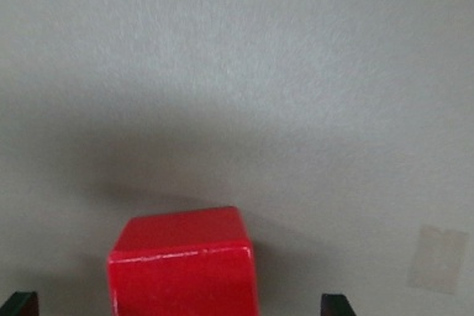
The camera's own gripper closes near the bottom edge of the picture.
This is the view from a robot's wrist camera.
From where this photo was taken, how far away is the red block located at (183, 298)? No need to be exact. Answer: Roughly 16 cm from the viewpoint.
